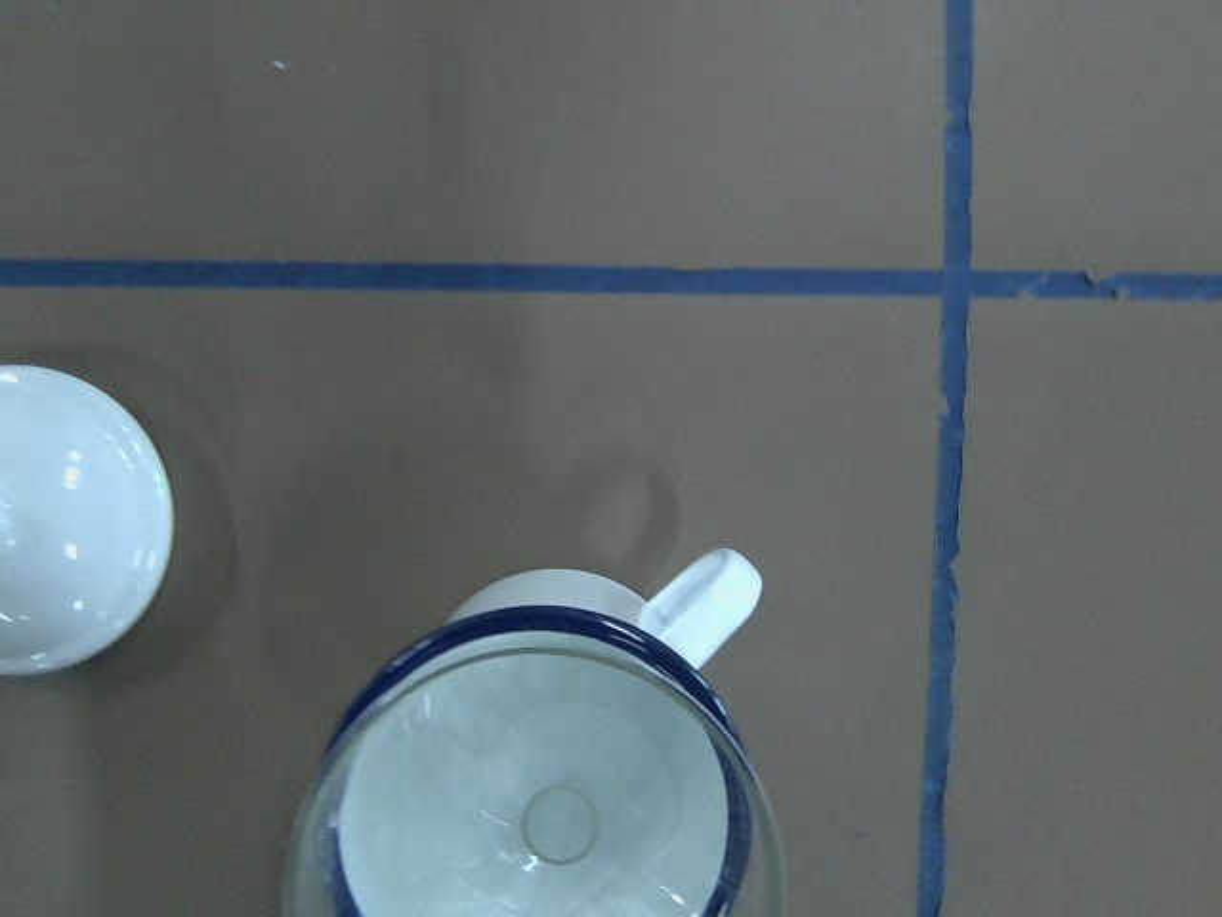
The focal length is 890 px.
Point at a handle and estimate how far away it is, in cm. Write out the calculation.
Position in the image: (707, 602)
Edges: (678, 578), (732, 632)
Span in pixels = sqrt((732 - 678)^2 + (632 - 578)^2) = 76 px
Physical span: about 2.3 cm
Depth = focal length * physical span / span in pixels = 890 * 2.3 / 76 = 26.9 cm
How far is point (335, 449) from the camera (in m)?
0.315
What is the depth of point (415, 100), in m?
0.309
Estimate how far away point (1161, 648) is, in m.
0.321
